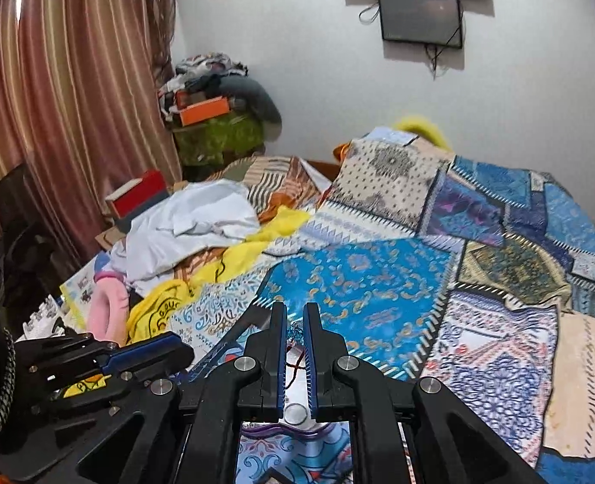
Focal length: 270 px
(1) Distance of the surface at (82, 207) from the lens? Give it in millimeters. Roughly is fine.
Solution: 1206 mm
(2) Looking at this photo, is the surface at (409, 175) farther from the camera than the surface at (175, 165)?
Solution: no
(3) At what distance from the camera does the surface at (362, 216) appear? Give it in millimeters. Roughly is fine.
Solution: 558 mm
